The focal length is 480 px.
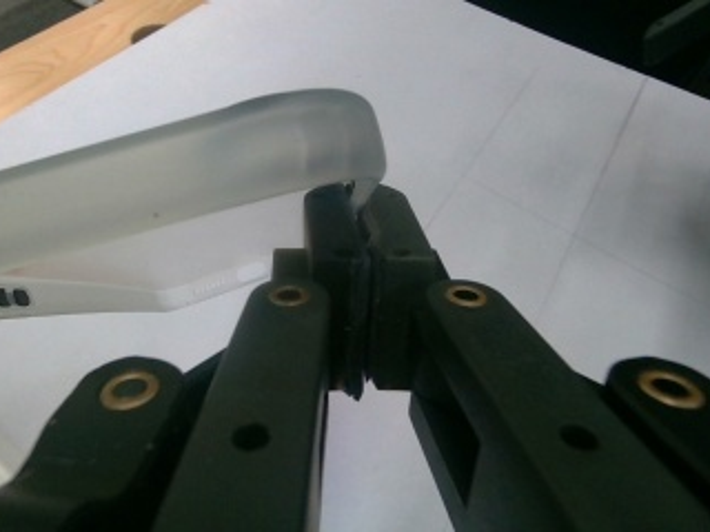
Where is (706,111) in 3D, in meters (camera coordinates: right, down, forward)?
(0.334, -0.147, 0.484)

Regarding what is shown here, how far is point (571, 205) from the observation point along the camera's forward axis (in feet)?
1.252

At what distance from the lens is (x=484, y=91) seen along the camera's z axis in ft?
1.455

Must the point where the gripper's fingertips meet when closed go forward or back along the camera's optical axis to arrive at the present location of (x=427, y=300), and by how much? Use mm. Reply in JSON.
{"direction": "back", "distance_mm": 26}

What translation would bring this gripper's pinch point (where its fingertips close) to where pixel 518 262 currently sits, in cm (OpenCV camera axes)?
(11.5, 0.2, 23.4)

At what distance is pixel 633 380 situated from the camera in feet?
0.221

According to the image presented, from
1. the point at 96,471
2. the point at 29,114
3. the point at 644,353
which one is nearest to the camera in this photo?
the point at 96,471

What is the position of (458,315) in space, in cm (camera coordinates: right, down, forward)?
(1.6, 0.8, 7.8)

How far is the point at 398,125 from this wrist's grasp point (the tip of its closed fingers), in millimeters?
315

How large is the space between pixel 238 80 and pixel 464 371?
391mm

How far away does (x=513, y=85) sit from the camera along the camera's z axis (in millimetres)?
456

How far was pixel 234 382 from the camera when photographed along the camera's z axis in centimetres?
6.1

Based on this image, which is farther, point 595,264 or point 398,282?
point 595,264

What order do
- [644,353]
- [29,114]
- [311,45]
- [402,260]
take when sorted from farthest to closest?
[311,45]
[29,114]
[644,353]
[402,260]

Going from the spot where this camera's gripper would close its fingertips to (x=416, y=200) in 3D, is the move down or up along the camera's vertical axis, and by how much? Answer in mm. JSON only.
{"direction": "up", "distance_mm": 43}

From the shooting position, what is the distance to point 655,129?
0.454m

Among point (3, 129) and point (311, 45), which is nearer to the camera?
point (3, 129)

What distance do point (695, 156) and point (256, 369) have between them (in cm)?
50.1

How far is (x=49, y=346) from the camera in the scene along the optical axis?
0.828 feet

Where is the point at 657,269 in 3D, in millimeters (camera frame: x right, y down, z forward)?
(216, 2, 361)

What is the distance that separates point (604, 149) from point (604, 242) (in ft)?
0.348

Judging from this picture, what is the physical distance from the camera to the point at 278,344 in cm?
6.9

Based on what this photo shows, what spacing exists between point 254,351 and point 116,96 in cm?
37.8

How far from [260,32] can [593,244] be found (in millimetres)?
340

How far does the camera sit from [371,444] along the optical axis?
0.256 meters

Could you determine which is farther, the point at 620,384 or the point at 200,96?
the point at 200,96

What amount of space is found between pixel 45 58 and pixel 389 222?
0.456 meters
